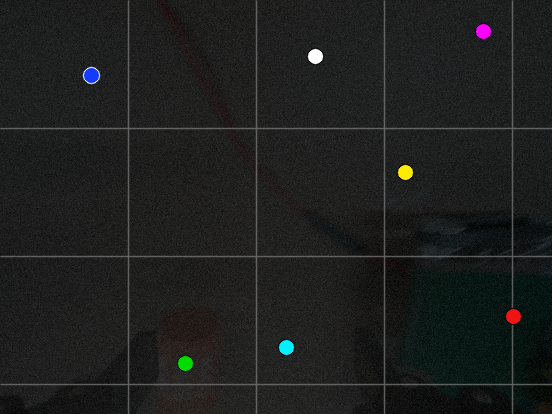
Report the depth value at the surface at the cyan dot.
11.4 inches

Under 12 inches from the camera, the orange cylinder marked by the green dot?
Yes

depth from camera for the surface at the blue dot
8.6 inches

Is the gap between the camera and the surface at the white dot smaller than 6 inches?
No

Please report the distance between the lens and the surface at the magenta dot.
9.3 inches

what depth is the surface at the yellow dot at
10.1 inches

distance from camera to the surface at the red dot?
8.7 inches

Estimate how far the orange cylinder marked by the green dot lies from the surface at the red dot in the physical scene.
8.9 inches

